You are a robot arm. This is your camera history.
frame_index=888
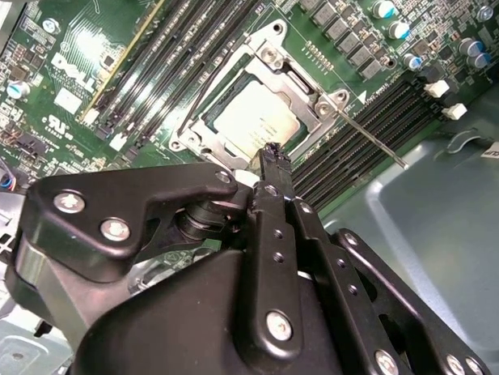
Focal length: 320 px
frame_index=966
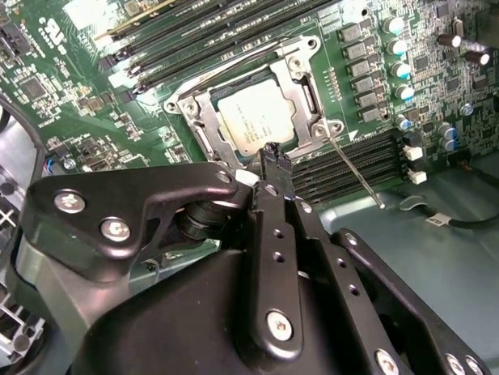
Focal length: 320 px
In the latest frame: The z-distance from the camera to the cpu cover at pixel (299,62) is 19 centimeters.
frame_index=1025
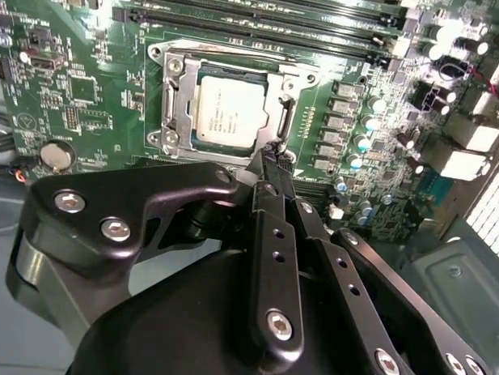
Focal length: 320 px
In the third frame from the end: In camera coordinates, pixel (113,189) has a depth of 8 centimeters.
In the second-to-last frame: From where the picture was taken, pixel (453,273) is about 18 centimeters away.
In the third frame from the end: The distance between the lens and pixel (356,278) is 9 centimeters.
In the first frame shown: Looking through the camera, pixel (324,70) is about 19 centimeters away.
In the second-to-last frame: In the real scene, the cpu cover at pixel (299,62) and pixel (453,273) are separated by 15 centimeters, point to point.
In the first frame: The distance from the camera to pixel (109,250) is 7 centimeters.
